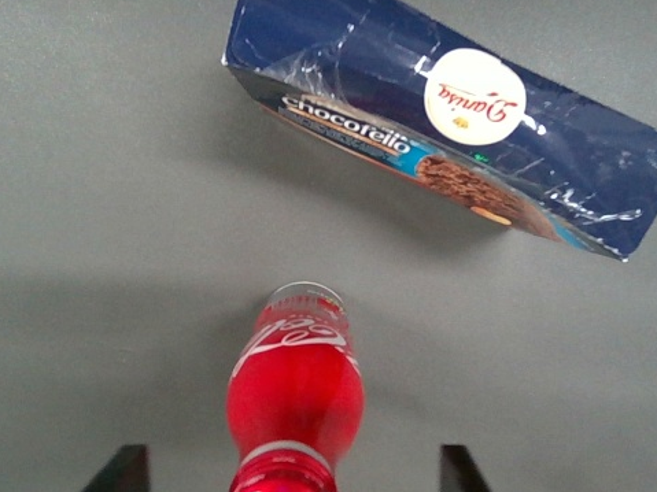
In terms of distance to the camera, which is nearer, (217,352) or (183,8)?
(183,8)

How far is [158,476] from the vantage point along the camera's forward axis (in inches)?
12.17

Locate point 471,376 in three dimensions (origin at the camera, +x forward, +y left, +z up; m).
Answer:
(0.307, -0.084, -0.077)

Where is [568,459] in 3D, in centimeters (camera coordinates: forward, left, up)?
(31.5, -14.6, -13.0)

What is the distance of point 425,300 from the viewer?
0.30 metres

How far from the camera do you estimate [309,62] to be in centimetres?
16.8

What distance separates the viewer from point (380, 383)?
306mm

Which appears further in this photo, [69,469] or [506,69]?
[69,469]

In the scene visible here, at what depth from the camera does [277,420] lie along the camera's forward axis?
16.0 cm

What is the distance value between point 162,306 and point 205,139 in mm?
96

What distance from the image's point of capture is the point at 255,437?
0.16 m

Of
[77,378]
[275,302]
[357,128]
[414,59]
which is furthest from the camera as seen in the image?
[77,378]

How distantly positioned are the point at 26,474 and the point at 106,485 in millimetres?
248

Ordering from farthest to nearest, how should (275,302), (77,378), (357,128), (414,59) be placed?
(77,378), (275,302), (357,128), (414,59)

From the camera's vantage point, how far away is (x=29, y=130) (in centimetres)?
28.4

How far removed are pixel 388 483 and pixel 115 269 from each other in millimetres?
205

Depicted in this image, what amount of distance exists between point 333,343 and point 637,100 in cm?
22.1

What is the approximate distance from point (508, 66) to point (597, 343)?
204 mm

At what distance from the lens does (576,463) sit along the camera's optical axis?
315 millimetres

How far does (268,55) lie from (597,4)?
20.9cm

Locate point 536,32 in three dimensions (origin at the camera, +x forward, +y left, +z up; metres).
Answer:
(0.285, -0.110, 0.113)

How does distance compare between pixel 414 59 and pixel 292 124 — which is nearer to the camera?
pixel 414 59

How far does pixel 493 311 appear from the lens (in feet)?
0.99
